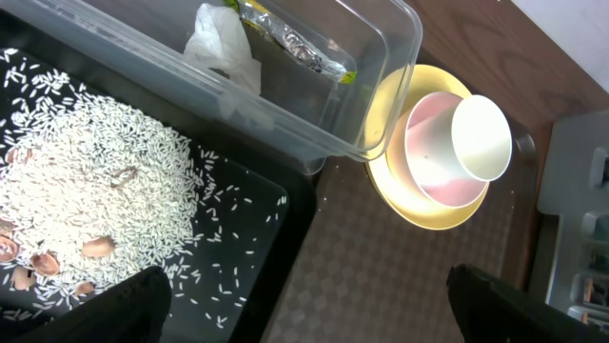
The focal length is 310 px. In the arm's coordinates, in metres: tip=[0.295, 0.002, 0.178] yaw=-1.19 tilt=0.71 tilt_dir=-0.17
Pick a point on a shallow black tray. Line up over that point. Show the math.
Shallow black tray: at (276, 237)
Spot straight below the gripper: (215, 237)
Offset right in the picture ≈ 0.054 m
Offset up in the picture ≈ -0.001 m
Picture right, in the arm's axes = (cos(yaw), sin(yaw)) = (cos(-1.19), sin(-1.19)) = (0.372, -0.928)
Picture up, in the arm's axes = (-sin(yaw), cos(yaw)) = (0.928, 0.372)
Move = offset right × picture right + offset up × picture up = 0.054 × (0.372, -0.928) + (-0.001) × (0.928, 0.372) = (0.019, -0.050) m
New position = tip + move = (0.295, 0.002) + (0.019, -0.050) = (0.314, -0.048) m
Length of the move = √(0.019² + (-0.050)²) = 0.053 m
Lined up already (within 0.02 m)? 0.053 ≥ 0.02, so no
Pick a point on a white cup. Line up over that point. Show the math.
White cup: at (481, 138)
Spot straight below the gripper: (215, 237)
Offset right in the picture ≈ 0.221 m
Offset up in the picture ≈ 0.091 m
Picture right, in the arm's axes = (cos(yaw), sin(yaw)) = (cos(-1.19), sin(-1.19)) = (0.372, -0.928)
Picture up, in the arm's axes = (-sin(yaw), cos(yaw)) = (0.928, 0.372)
Move = offset right × picture right + offset up × picture up = 0.221 × (0.372, -0.928) + 0.091 × (0.928, 0.372) = (0.167, -0.171) m
New position = tip + move = (0.295, 0.002) + (0.167, -0.171) = (0.462, -0.169) m
Length of the move = √(0.167² + (-0.171)²) = 0.239 m
Lined up already (within 0.02 m)? 0.239 ≥ 0.02, so no
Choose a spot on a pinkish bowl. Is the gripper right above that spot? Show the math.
Pinkish bowl: at (458, 193)
Spot straight below the gripper: (215, 237)
Offset right in the picture ≈ 0.228 m
Offset up in the picture ≈ 0.042 m
Picture right, in the arm's axes = (cos(yaw), sin(yaw)) = (cos(-1.19), sin(-1.19)) = (0.372, -0.928)
Picture up, in the arm's axes = (-sin(yaw), cos(yaw)) = (0.928, 0.372)
Move = offset right × picture right + offset up × picture up = 0.228 × (0.372, -0.928) + 0.042 × (0.928, 0.372) = (0.124, -0.196) m
New position = tip + move = (0.295, 0.002) + (0.124, -0.196) = (0.419, -0.194) m
Length of the move = √(0.124² + (-0.196)²) = 0.232 m
Lined up (within 0.02 m)? 0.232 ≥ 0.02, so no
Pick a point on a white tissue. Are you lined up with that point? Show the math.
White tissue: at (224, 43)
Spot straight below the gripper: (215, 237)
Offset right in the picture ≈ -0.006 m (measured in the arm's xy plane; from this camera angle, the point appears right of the landing spot)
Offset up in the picture ≈ 0.157 m
Picture right, in the arm's axes = (cos(yaw), sin(yaw)) = (cos(-1.19), sin(-1.19)) = (0.372, -0.928)
Picture up, in the arm's axes = (-sin(yaw), cos(yaw)) = (0.928, 0.372)
Move = offset right × picture right + offset up × picture up = -0.006 × (0.372, -0.928) + 0.157 × (0.928, 0.372) = (0.143, 0.064) m
New position = tip + move = (0.295, 0.002) + (0.143, 0.064) = (0.438, 0.066) m
Length of the move = √(0.143² + 0.064²) = 0.157 m
Lined up (within 0.02 m)? 0.157 ≥ 0.02, so no
